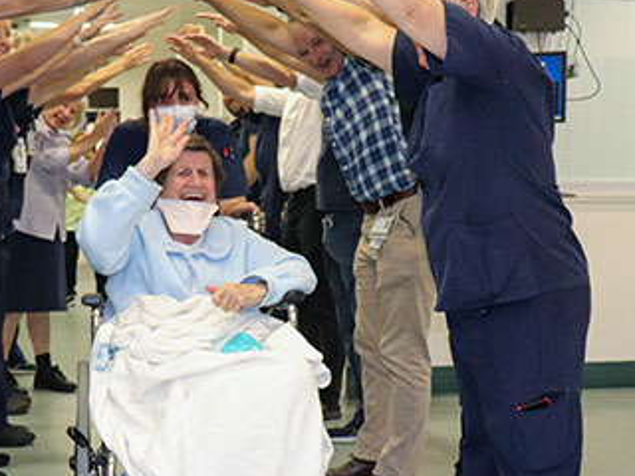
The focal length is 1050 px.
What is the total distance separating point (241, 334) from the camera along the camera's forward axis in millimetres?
2558

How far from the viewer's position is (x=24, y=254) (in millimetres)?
4904

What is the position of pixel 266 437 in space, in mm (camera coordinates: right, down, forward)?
(-109, 430, 2258)

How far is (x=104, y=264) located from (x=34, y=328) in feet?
9.29

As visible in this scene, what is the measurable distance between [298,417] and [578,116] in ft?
13.4

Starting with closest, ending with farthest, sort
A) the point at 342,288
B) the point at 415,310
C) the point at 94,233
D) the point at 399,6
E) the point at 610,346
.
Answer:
the point at 399,6
the point at 94,233
the point at 415,310
the point at 342,288
the point at 610,346

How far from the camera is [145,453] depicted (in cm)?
229

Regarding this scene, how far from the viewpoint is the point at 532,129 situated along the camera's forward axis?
2.60m

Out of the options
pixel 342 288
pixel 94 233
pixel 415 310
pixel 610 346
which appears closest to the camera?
pixel 94 233

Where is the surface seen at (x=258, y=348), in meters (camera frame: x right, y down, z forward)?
(-0.14, 0.26, 2.50)

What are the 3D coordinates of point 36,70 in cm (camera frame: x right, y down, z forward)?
(-87, -52, 324)

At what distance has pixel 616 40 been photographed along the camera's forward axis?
6043mm

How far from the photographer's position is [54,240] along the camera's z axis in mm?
4990

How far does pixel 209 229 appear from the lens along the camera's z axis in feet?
9.95

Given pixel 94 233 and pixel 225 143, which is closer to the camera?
pixel 94 233

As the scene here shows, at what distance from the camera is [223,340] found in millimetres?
2568

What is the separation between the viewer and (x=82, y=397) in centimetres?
269

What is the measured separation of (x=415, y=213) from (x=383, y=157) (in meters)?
0.21

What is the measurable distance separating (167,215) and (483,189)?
0.91 metres

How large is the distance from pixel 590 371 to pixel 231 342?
3885mm

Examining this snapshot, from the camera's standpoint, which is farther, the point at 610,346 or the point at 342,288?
the point at 610,346

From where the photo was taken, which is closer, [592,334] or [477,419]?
[477,419]

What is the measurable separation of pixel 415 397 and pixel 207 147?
108cm
